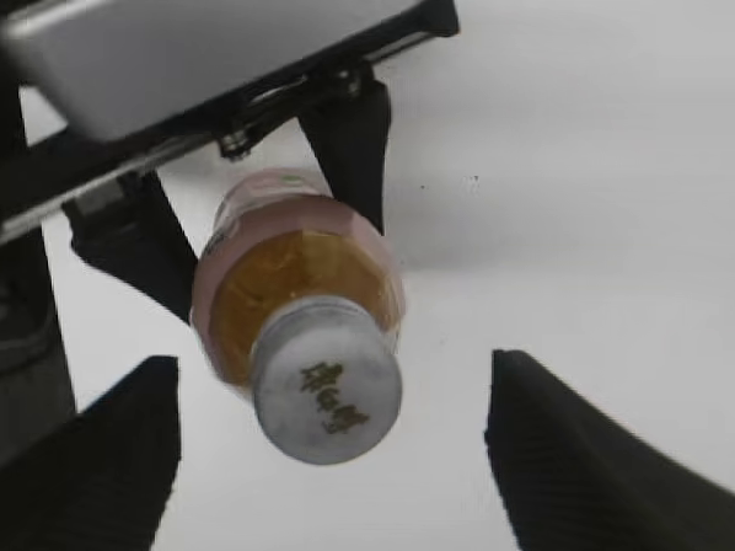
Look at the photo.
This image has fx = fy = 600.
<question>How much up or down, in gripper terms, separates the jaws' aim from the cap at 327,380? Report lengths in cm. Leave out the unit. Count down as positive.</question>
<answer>-0.8</answer>
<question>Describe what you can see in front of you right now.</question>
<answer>A robotic gripper with dark fingers is next to a small bottle, with a finger on each side of it. The bottle is seen from its capped end against a plain pale surface. Two blurry dark shapes stick up from the bottom edge of the view.</answer>
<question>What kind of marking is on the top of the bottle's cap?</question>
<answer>Gold-brown writing that looks like Chinese characters</answer>
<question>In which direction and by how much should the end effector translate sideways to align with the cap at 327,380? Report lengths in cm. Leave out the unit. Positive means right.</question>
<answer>-0.2</answer>
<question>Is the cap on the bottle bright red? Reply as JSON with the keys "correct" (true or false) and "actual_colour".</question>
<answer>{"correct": false, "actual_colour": "silvery grey"}</answer>
